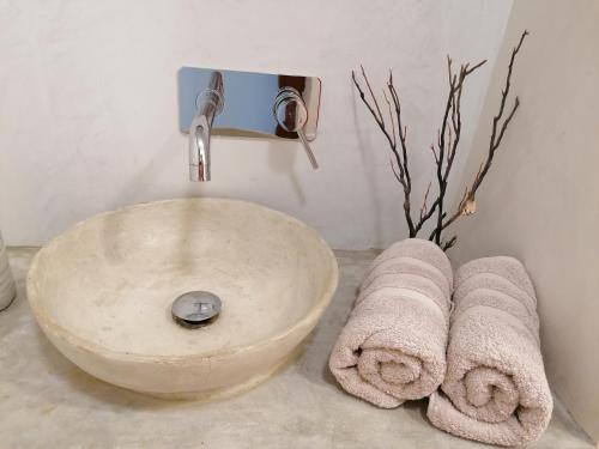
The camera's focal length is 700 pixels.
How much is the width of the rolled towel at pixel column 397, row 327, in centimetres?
11.8 cm
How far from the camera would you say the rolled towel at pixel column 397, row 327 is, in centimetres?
80.2 cm
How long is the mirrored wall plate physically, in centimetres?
19.9 cm
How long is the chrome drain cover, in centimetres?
6.7 cm
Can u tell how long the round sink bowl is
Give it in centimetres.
41.3 cm
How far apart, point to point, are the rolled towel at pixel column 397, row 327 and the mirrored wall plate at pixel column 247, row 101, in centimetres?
39.6 cm
